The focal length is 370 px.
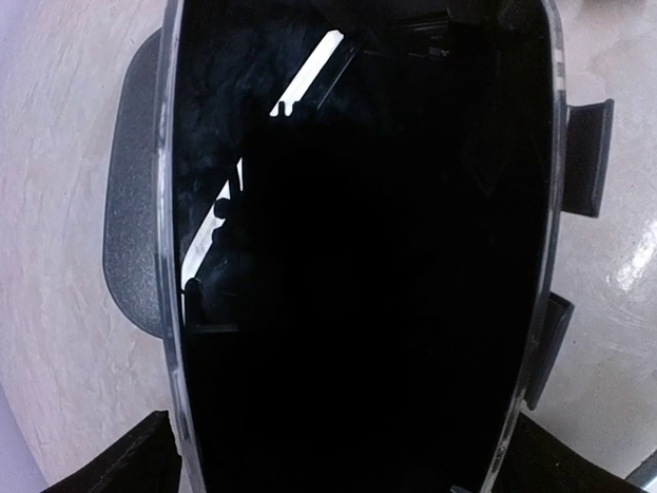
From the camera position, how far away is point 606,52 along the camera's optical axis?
7.5 centimetres

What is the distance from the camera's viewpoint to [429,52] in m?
0.062

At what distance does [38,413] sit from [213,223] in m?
0.429

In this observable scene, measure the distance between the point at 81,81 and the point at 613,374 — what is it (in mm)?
323

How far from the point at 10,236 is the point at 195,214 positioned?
40.0 centimetres

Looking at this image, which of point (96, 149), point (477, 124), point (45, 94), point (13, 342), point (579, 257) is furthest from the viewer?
point (13, 342)

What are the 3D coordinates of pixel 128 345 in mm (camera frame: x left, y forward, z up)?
(110, 180, -54)

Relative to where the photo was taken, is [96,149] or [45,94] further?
[45,94]

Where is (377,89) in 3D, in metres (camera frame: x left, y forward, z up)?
(-0.009, 0.063, 0.029)

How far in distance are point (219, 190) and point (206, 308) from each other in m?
0.021

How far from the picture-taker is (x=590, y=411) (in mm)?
82

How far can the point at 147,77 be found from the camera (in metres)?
0.061

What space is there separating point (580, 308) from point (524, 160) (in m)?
0.051

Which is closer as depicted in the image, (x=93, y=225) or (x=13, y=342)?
(x=93, y=225)

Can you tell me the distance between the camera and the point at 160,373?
0.543 feet

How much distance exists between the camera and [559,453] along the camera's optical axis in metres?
0.062

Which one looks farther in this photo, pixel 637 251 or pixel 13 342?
pixel 13 342

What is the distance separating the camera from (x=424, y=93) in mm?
63

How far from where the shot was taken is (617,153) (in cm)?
7.7

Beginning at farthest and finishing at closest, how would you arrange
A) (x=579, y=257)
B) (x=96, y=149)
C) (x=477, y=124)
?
1. (x=96, y=149)
2. (x=579, y=257)
3. (x=477, y=124)

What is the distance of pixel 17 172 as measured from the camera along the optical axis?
0.283m

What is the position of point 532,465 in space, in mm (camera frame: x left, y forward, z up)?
(-48, 69, -52)

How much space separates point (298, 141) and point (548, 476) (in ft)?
0.286
